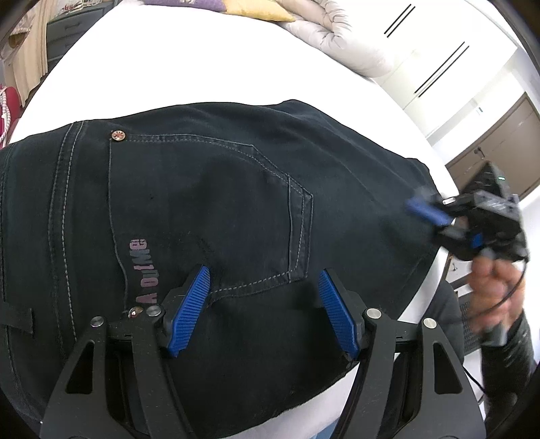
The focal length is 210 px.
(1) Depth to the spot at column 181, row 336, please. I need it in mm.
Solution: 68 millimetres, roughly.
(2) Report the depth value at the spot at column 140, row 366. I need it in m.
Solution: It's 0.043 metres away.
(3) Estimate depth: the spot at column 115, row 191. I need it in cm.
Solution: Estimated at 11.0 centimetres.
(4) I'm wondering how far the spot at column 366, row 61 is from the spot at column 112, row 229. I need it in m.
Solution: It's about 1.221 metres.
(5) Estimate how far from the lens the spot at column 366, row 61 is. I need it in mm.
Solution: Roughly 743 millimetres from the viewpoint.
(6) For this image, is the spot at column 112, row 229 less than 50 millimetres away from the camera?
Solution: No
